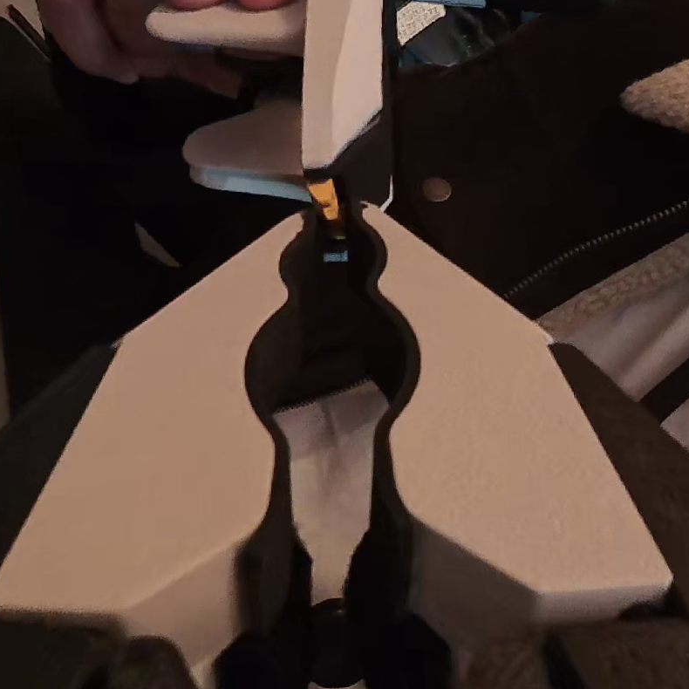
Checking: how far is the spot at [676, 277] from my camera right now? (in centimetres)
About 31.6 cm.
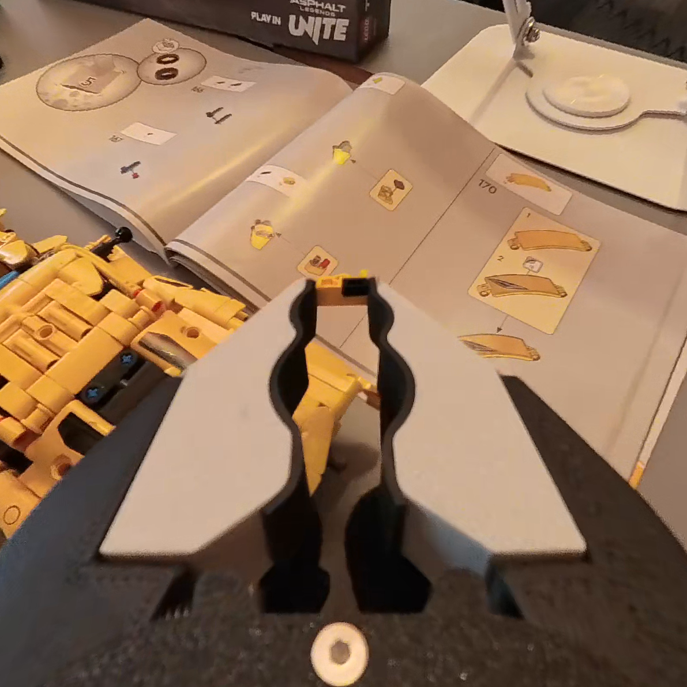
Checking: how far is the spot at [17, 523] from my camera right now? (in centimetres)
About 16.0 cm.
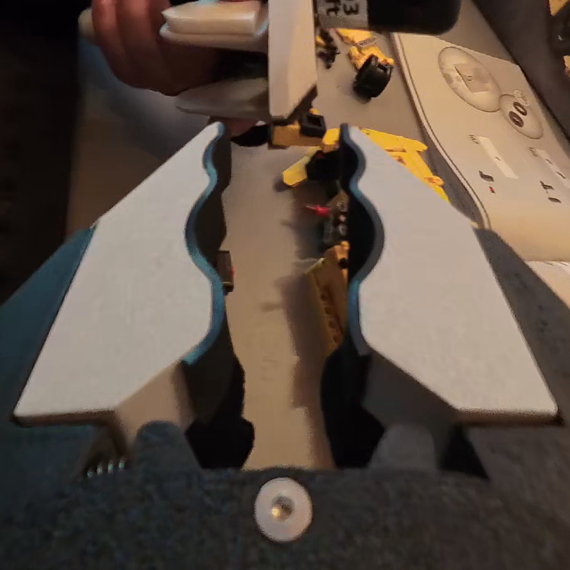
Checking: how far is the spot at [194, 164] from my camera right now? (in centimetres)
About 10.9 cm.
